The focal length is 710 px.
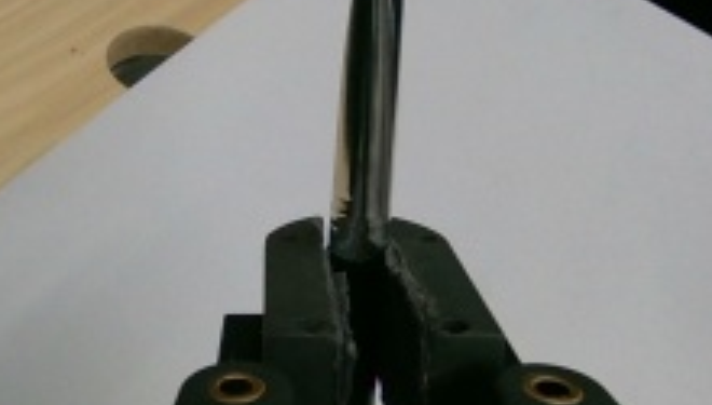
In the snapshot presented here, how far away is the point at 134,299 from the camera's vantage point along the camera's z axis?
0.22m

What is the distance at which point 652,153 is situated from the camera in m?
0.36

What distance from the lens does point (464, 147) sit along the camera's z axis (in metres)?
0.32

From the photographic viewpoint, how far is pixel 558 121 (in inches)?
13.91

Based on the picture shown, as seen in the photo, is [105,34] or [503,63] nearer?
[105,34]

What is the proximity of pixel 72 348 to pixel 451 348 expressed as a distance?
0.16 m

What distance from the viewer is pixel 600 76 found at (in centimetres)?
39.1

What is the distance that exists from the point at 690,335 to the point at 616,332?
0.116 ft

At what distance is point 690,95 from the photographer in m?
0.41

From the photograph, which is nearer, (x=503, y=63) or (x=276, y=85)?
(x=276, y=85)

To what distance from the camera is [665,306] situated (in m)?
0.30

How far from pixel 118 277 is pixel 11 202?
0.151ft

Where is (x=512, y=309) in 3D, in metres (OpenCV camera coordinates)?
(0.058, 0.041, 0.271)

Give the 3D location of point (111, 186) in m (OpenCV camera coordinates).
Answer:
(-0.088, -0.006, 0.247)

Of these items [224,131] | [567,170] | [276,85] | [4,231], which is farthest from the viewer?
[567,170]

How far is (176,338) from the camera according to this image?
0.716 feet

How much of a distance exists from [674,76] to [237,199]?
0.28m
